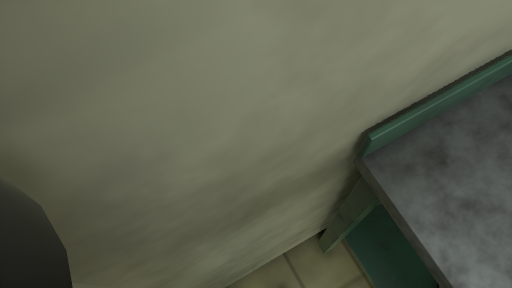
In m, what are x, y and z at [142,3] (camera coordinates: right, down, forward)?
(-0.049, -0.061, 0.168)

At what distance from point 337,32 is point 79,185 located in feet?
0.686

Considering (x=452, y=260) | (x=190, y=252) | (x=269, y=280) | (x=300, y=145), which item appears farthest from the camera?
(x=269, y=280)

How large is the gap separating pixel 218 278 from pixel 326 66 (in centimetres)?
87.7

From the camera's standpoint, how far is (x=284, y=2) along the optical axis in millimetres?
217

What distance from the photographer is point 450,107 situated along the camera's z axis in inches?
23.32

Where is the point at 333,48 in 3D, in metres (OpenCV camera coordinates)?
(0.058, -0.071, 0.292)

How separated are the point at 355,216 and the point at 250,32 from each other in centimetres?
65.4

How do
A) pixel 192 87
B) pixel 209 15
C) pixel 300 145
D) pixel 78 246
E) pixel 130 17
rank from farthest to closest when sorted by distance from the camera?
pixel 300 145 > pixel 78 246 > pixel 192 87 > pixel 209 15 > pixel 130 17

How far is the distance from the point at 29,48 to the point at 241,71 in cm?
12.6

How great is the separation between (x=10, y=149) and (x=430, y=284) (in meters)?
1.167

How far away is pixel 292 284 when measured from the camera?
1.341 metres

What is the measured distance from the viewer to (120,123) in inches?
9.20

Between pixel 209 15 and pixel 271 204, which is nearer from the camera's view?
pixel 209 15

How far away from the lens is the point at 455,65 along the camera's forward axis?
0.497 meters

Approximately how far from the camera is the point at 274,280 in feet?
4.426

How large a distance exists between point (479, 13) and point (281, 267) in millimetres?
1135

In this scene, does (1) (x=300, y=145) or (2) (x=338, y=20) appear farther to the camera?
(1) (x=300, y=145)

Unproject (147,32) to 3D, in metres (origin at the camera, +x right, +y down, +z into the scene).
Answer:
(-0.051, -0.053, 0.184)

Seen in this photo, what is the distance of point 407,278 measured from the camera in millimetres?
1117

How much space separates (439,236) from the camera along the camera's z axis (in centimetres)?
52.9

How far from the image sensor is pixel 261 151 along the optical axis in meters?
0.398

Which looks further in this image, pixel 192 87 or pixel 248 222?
pixel 248 222
